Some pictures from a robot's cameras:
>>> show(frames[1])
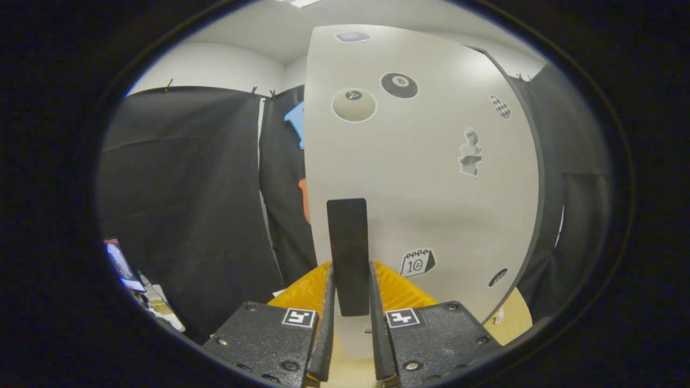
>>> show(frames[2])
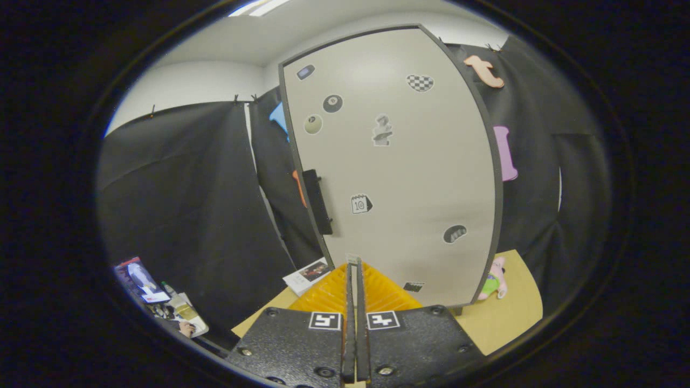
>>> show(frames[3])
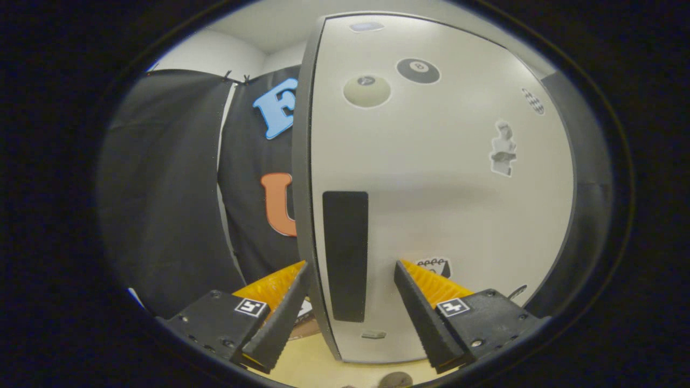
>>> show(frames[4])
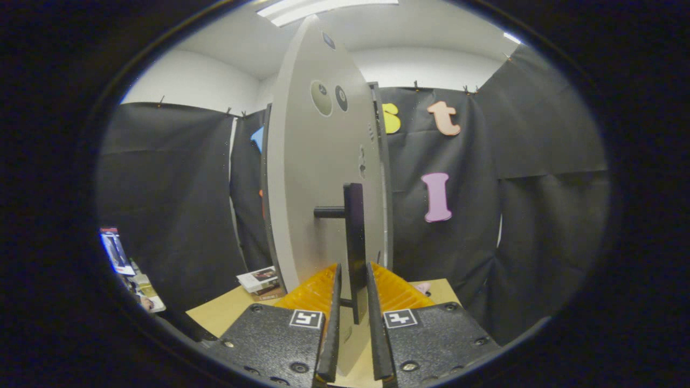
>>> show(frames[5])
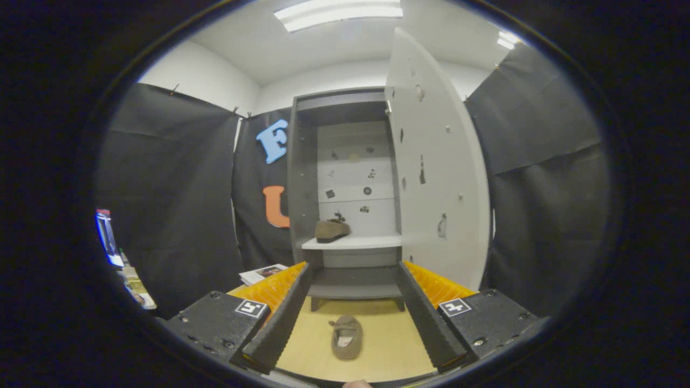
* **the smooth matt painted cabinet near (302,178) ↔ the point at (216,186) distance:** 29.9 inches.
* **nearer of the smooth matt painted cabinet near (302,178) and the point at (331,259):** The smooth matt painted cabinet near (302,178).
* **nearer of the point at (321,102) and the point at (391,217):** The point at (321,102).
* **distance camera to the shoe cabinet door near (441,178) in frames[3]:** 5.4 inches.
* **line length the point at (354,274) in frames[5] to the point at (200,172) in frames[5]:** 44.5 inches.
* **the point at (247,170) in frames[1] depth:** 42.8 inches.
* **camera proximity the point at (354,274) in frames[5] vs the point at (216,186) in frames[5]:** The point at (354,274) in frames[5].
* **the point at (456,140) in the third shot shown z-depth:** 5.2 inches.
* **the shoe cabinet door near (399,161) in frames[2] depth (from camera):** 10.0 inches.
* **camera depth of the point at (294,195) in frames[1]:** 43.4 inches.
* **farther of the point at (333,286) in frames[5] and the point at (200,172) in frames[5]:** The point at (200,172) in frames[5].
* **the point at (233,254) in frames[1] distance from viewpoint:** 37.3 inches.
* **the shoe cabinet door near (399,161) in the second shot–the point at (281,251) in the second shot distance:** 52.1 inches.
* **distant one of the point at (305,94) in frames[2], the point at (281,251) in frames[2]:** The point at (281,251) in frames[2].
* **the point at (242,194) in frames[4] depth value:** 44.6 inches.
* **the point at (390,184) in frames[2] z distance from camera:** 10.7 inches.
